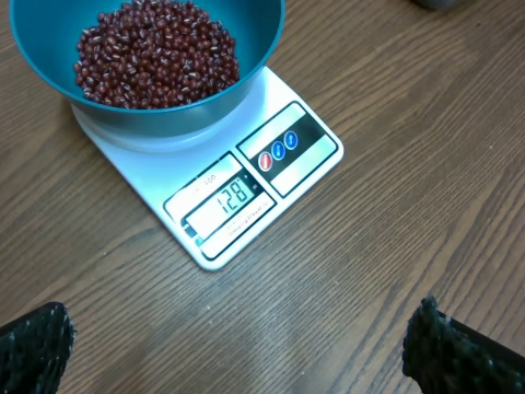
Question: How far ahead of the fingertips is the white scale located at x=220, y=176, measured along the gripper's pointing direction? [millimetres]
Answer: 180

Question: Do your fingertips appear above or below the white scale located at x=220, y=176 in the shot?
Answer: below

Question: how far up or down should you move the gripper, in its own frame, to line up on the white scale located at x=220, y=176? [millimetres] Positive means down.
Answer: 32

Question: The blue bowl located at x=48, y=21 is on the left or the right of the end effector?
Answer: left

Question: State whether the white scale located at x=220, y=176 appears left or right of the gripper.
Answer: left

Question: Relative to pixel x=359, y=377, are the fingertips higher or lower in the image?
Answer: higher

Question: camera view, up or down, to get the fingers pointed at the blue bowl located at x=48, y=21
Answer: up

